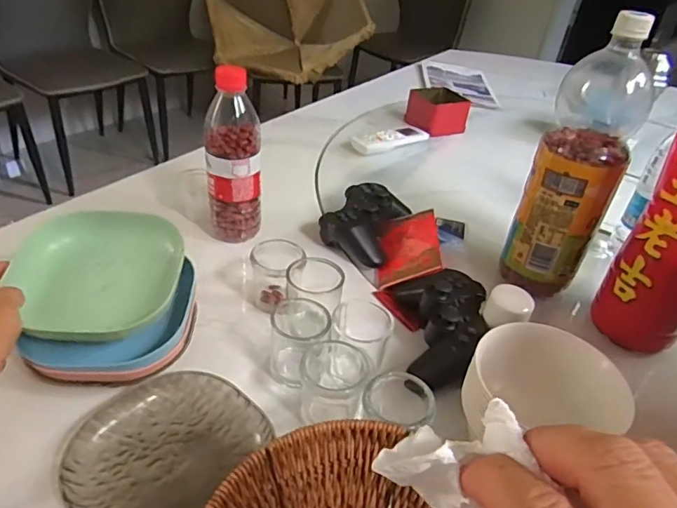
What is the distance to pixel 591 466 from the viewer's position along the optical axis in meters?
0.13

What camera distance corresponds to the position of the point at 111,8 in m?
2.46

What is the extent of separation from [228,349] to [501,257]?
13.66 inches

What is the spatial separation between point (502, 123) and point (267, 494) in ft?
3.13

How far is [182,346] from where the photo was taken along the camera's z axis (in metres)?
0.46

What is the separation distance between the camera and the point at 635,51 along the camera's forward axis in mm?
466

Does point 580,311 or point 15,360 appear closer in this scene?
point 15,360

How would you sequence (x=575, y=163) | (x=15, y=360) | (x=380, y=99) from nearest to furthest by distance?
1. (x=15, y=360)
2. (x=575, y=163)
3. (x=380, y=99)

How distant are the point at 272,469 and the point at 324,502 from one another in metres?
0.05

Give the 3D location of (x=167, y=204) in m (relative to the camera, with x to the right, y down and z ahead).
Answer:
(-0.226, -0.065, 0.667)

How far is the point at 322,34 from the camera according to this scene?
254.6cm

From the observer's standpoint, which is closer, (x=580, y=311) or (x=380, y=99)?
(x=580, y=311)

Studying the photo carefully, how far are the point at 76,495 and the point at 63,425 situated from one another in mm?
76

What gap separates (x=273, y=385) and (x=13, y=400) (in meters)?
0.21

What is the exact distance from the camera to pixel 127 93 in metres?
2.54

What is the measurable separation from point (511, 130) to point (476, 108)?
4.47 inches

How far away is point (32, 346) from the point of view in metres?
0.42

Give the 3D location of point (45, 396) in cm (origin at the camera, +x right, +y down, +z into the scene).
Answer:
(-24.6, 12.0, 42.4)

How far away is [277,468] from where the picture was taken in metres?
0.34

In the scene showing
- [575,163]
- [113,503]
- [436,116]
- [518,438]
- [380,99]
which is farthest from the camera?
[380,99]

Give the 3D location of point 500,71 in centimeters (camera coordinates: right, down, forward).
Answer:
(43.7, -49.1, 136.3)

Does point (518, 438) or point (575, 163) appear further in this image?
point (575, 163)

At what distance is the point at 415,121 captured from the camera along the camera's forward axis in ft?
3.23
